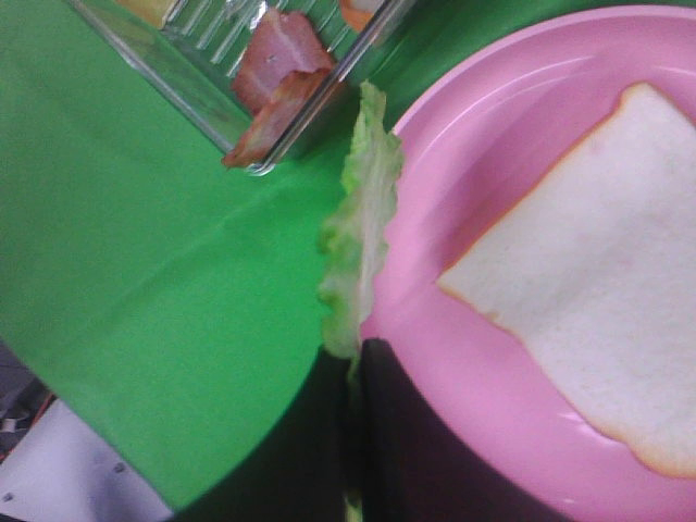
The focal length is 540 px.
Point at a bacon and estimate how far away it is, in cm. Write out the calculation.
Location: (286, 46)
Edge pixels: (234, 79), (312, 30)
Span in pixels = sqrt((312 - 234)**2 + (79 - 30)**2) = 92 px
Actual span ~ 4.3 cm
Depth = focal length * actual span / span in pixels = 540 * 4.3 / 92 = 25.2 cm
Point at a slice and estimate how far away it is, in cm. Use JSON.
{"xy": [585, 271], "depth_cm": 20.3}
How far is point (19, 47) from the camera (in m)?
0.290
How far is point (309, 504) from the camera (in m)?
0.063
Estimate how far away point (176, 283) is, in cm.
28.0
